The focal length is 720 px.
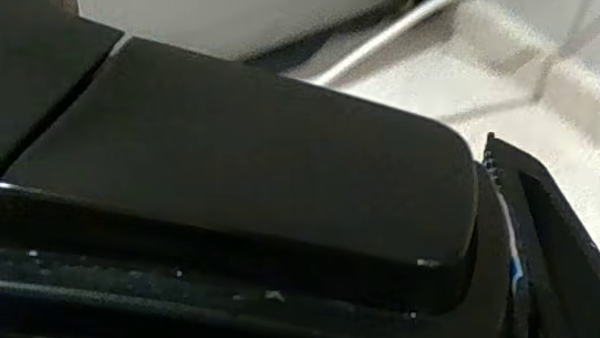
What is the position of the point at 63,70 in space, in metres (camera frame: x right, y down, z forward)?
(-0.028, -0.011, 0.086)

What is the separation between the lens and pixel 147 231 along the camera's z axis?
7.0cm

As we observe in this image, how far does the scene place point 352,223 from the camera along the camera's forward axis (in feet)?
0.239

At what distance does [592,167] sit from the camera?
1.879 ft

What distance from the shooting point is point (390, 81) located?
657mm

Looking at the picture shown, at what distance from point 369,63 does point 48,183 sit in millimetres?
622

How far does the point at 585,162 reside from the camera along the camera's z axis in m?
0.577

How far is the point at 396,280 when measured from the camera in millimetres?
70

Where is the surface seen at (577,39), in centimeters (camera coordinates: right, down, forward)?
(23.6, -11.0, 59.5)

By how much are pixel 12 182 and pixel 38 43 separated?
0.086ft

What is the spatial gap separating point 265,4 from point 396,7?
0.202 m

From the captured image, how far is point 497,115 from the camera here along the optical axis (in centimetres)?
62.1

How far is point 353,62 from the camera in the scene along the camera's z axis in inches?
26.43

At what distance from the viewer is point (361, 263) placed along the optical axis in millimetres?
69

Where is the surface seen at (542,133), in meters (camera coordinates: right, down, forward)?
(0.211, -0.030, 0.607)
